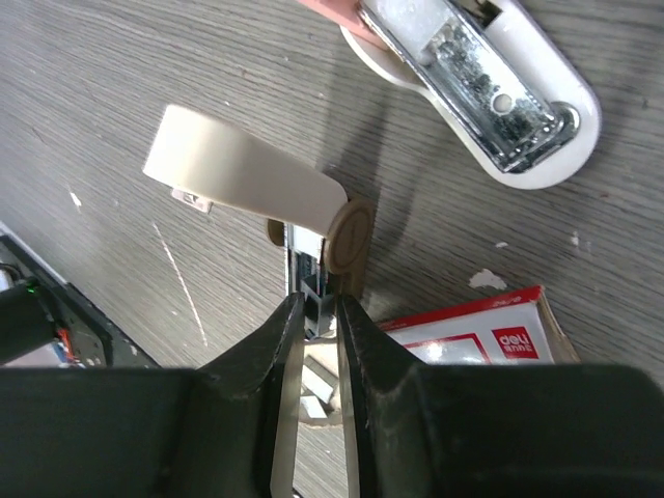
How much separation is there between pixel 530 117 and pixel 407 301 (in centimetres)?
7.3

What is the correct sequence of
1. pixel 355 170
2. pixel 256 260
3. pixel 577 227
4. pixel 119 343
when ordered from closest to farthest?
pixel 577 227 → pixel 355 170 → pixel 256 260 → pixel 119 343

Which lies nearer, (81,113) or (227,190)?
(227,190)

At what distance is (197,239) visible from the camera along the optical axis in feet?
0.687

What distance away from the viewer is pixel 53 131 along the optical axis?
265mm

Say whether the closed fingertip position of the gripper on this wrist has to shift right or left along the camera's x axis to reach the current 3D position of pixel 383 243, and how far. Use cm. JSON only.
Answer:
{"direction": "right", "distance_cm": 2.2}

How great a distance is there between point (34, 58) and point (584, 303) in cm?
31.1

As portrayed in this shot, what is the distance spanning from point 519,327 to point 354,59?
0.090 m

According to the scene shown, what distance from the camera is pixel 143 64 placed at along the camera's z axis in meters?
0.184

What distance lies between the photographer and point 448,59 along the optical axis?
9.2 centimetres

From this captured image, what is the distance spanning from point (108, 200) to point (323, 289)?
0.184 metres

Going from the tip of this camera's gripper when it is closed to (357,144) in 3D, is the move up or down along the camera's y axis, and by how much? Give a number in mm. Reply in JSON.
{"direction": "up", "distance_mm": 53}

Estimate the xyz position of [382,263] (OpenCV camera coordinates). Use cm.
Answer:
(2.0, 0.3, 14.5)

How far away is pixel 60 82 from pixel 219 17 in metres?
0.146

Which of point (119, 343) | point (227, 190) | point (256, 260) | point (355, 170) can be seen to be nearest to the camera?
point (227, 190)

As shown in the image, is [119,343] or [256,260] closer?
[256,260]

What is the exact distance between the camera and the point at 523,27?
0.286 ft

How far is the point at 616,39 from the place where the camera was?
0.086 m

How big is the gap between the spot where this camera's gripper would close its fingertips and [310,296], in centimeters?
0.7

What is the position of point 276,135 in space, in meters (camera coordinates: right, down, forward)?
(-0.019, -0.044, 0.152)

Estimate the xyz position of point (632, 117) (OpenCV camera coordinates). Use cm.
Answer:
(6.7, -3.0, 8.9)

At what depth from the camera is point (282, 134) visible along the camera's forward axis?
15.0 cm

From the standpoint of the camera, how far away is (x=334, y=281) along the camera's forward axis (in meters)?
0.141

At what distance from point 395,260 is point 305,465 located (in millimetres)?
151

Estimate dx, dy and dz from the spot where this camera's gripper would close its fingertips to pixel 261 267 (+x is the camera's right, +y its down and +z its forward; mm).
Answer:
(-27, -12, 37)

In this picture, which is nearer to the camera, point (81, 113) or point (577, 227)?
point (577, 227)

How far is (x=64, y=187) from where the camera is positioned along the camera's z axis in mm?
287
